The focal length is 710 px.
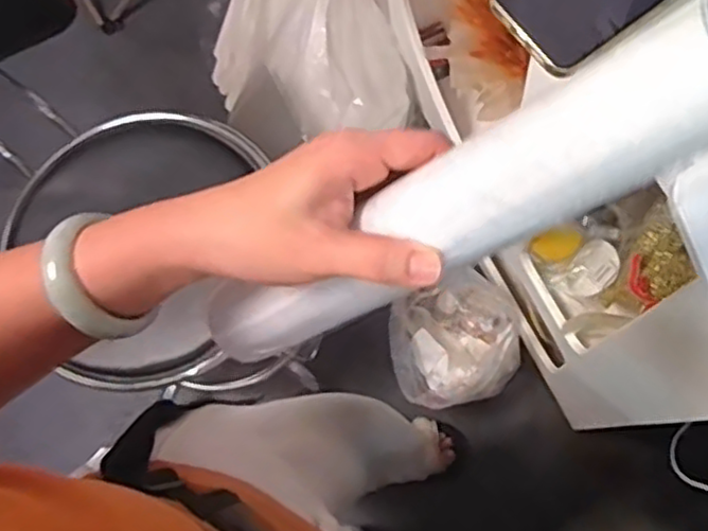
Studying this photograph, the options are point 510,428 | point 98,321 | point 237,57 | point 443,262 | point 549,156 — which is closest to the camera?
point 549,156

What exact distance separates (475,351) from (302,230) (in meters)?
1.14

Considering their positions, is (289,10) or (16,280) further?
(289,10)

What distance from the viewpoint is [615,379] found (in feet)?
4.26

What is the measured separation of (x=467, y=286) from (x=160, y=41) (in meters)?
0.98

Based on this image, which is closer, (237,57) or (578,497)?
(578,497)

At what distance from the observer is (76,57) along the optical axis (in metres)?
1.81

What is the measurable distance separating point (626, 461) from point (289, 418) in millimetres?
788

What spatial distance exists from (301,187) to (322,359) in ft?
3.85

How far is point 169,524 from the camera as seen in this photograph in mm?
300

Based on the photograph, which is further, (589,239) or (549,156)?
(589,239)

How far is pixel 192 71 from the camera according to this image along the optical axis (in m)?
1.82

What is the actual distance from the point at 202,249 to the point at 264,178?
40mm

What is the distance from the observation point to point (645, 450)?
1.19 meters

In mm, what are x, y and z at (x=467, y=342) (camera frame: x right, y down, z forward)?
(232, 152, 1408)

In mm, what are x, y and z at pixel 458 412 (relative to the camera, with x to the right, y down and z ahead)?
(219, 295, 1451)

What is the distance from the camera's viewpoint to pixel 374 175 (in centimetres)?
31.8

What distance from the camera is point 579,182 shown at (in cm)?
23.9

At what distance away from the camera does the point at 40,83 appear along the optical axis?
182.5 centimetres

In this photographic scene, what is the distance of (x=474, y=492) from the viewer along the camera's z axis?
4.546ft

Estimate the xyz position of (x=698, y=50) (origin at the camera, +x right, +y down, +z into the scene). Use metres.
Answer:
(0.106, -0.066, 0.198)

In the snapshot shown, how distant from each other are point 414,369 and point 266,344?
1.01 metres

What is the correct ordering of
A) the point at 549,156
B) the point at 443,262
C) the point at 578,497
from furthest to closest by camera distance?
the point at 578,497, the point at 443,262, the point at 549,156
